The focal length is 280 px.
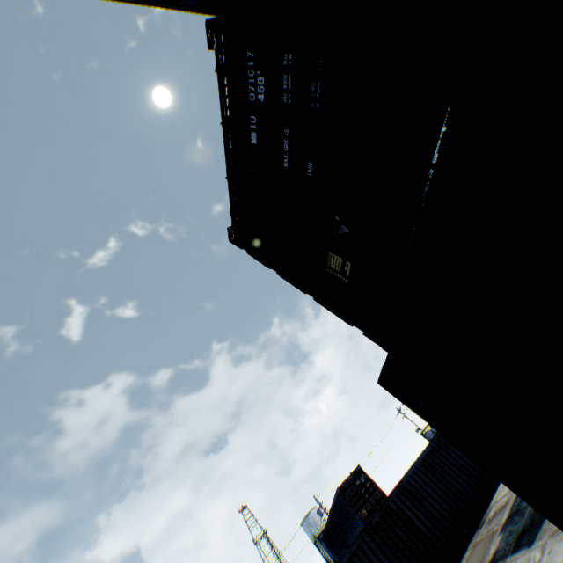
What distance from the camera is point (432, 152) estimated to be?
181 cm

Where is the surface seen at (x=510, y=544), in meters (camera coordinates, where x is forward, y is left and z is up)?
(7.77, -6.32, -7.27)

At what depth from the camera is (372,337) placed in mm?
2746

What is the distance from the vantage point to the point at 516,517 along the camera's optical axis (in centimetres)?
861

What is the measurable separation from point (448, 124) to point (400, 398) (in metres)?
2.05

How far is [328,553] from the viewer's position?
4644 cm

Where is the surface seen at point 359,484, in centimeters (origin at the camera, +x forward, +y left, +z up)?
(2073, -573, -1494)

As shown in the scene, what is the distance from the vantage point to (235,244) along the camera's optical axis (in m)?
4.36

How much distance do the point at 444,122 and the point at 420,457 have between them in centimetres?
1673

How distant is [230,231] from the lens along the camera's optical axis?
430 cm

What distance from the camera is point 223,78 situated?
10.6 feet

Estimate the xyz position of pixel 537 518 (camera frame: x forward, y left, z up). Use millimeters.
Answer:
(7309, -6658, -6155)

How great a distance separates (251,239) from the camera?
4.07 meters

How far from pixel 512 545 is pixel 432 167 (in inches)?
439

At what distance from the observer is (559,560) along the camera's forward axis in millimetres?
5395
